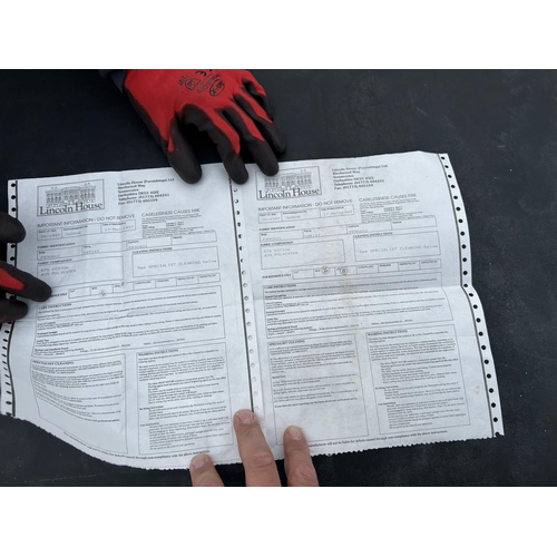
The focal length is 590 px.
Question: Width of the printed paper form near (x=133, y=316) please.
Answer: 18 cm.

Question: Length of the straight line joining the printed paper form near (x=133, y=316) and the red and black glove near (x=207, y=114)?
Answer: 17 cm.

Question: What's the distance from my viewpoint to the carbonless copy form near (x=368, y=304)?
Answer: 48 cm.

Question: Range to the red and black glove near (x=207, y=114)?
Answer: 48 cm.

Question: Before I do anything, I need to know how wide the carbonless copy form near (x=368, y=304) is.
Answer: 18 cm.

